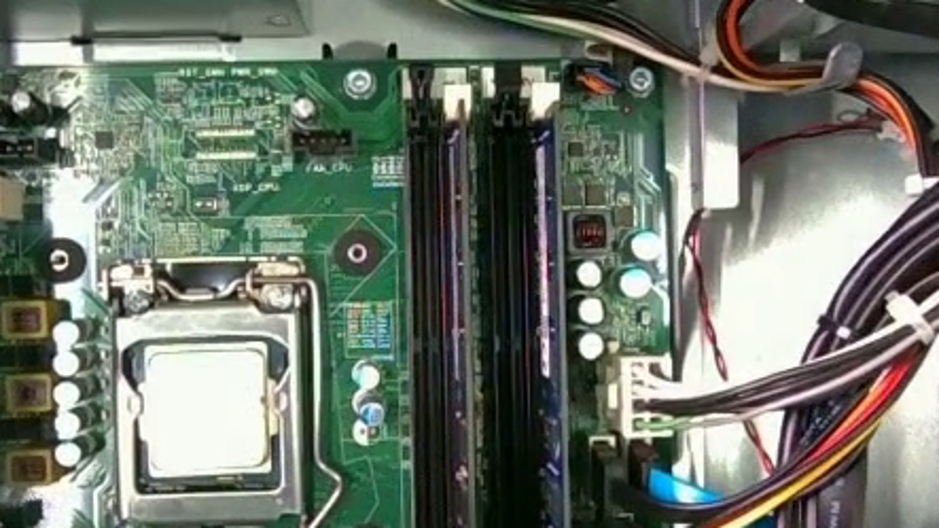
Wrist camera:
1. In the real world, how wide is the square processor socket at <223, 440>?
1.2 inches.
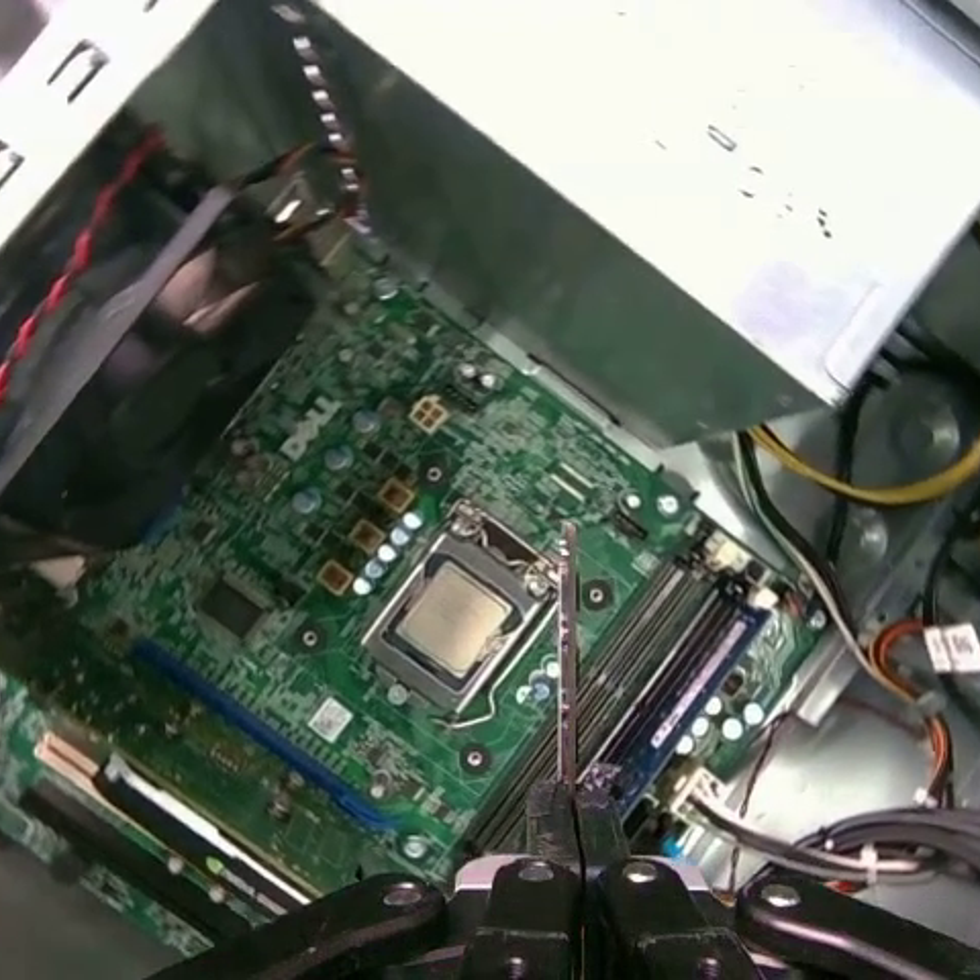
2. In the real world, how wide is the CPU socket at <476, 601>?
2.0 inches.
